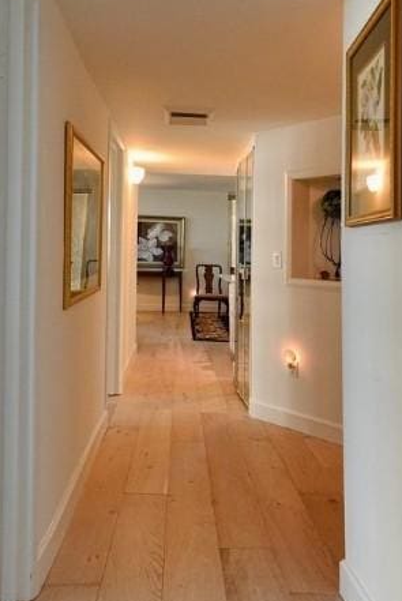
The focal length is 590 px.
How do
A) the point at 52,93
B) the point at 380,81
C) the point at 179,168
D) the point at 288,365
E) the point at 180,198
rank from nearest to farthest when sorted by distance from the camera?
the point at 380,81 → the point at 52,93 → the point at 288,365 → the point at 179,168 → the point at 180,198

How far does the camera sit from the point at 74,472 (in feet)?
8.79

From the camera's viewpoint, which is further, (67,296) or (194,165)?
(194,165)

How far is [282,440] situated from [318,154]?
1.88 m

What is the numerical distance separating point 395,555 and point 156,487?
156cm

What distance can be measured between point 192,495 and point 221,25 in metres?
2.07

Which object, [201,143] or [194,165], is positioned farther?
[194,165]

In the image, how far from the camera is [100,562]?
7.00 ft

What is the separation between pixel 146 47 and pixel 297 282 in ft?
6.49

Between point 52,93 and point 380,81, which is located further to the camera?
point 52,93

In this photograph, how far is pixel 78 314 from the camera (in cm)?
280

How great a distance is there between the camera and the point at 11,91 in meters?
1.87

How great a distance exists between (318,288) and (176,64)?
5.67 feet

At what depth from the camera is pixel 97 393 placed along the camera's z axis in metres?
3.52

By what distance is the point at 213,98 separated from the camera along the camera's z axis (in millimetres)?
3415

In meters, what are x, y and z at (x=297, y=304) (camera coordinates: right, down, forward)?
(0.67, 0.03, 4.05)

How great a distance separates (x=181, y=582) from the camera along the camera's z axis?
1.99m

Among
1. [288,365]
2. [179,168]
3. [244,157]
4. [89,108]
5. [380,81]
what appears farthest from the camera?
[179,168]

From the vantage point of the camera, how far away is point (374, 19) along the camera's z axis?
168 cm

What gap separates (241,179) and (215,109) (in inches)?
59.1

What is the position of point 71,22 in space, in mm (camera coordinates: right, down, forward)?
(-506, -1082, 2334)

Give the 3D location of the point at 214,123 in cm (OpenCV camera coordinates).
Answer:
(9, -119, 402)

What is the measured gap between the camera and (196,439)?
372 centimetres
